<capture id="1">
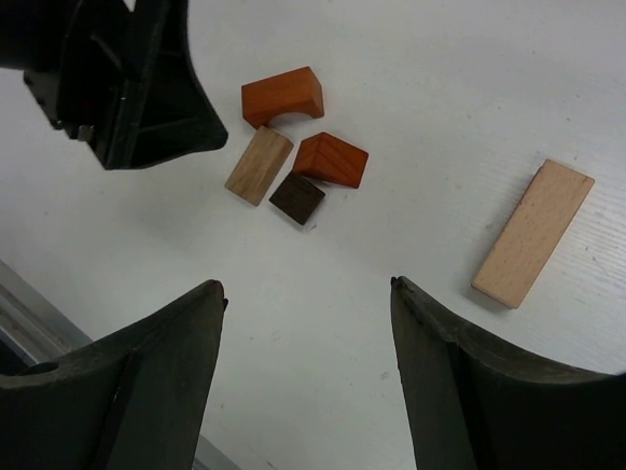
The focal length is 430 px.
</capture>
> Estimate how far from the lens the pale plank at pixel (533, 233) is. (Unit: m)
About 0.246 m.
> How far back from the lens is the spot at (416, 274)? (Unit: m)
Maybe 0.295 m.
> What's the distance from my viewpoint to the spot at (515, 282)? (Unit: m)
0.245 m, roughly.
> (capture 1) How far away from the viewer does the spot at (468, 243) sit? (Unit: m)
0.287 m.
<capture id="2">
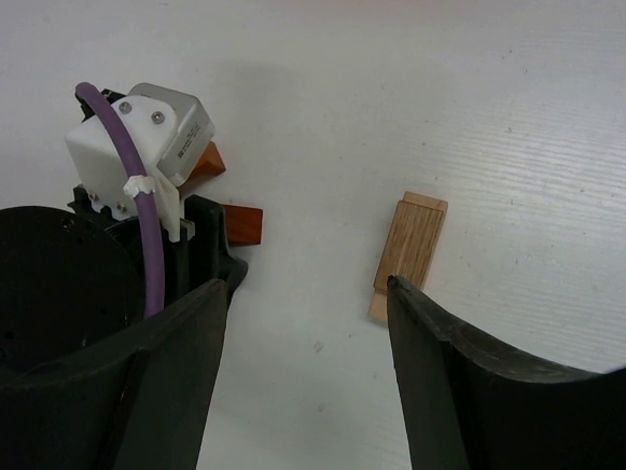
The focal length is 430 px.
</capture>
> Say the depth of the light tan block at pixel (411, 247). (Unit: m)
About 0.270 m.
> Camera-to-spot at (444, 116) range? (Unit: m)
Roughly 0.313 m from the viewpoint.
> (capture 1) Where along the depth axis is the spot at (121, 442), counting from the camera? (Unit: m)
0.075 m, roughly.
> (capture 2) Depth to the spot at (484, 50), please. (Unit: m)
It's 0.308 m away.
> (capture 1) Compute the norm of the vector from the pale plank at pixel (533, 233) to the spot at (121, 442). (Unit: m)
It comes to 0.240 m.
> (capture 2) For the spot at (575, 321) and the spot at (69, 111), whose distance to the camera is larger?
The spot at (69, 111) is farther.
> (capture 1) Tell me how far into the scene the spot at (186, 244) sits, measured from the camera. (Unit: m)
The depth is 0.367 m.
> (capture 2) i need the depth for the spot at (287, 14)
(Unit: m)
I'd estimate 0.362 m.
